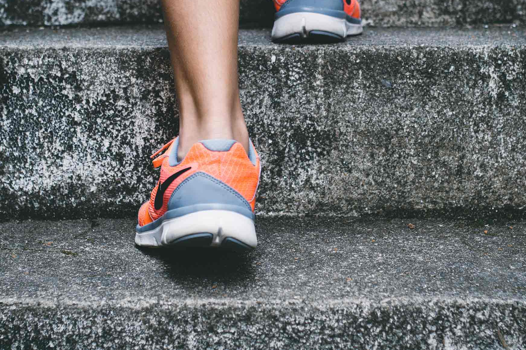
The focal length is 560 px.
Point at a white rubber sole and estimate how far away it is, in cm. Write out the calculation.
Location: (203, 231)
Endpoints: (135, 234), (254, 229)
Size in pixels = √((254 − 135)² + (234 − 229)²) = 119 px
True size ≈ 9.8 cm
Distance from the camera = focal length × true size / size in pixels = 560 × 9.8 / 119 = 46.1 cm
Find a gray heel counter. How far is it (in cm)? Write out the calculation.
Location: (205, 193)
Endpoints: (173, 192), (244, 197)
Size in pixels = √((244 − 173)² + (197 − 192)²) = 71 px
True size ≈ 6.0 cm
Distance from the camera = focal length × true size / size in pixels = 560 × 6.0 / 71 = 47.3 cm
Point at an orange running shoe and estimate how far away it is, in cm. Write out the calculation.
Location: (201, 198)
Endpoints: (135, 243), (258, 160)
Size in pixels = √((258 − 135)² + (243 − 160)²) = 148 px
True size ≈ 12.7 cm
Distance from the camera = focal length × true size / size in pixels = 560 × 12.7 / 148 = 48.1 cm
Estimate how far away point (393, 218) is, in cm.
61.1
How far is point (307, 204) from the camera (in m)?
0.613
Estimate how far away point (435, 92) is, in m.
0.599
